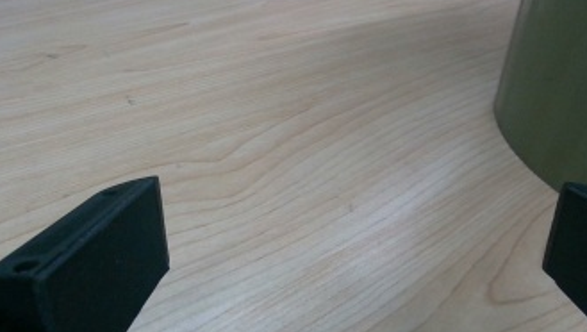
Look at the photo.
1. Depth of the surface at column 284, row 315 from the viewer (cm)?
12.8 cm
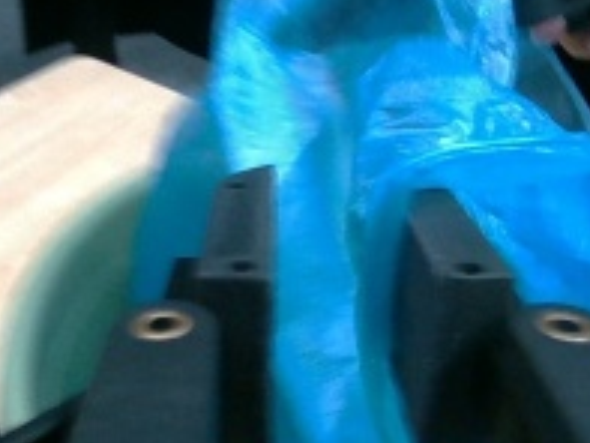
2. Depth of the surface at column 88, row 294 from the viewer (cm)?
23.0 cm
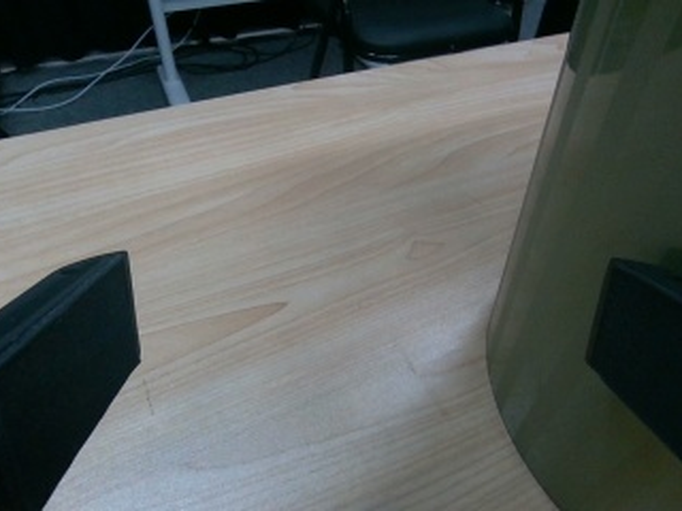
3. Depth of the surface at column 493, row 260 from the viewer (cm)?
22.5 cm
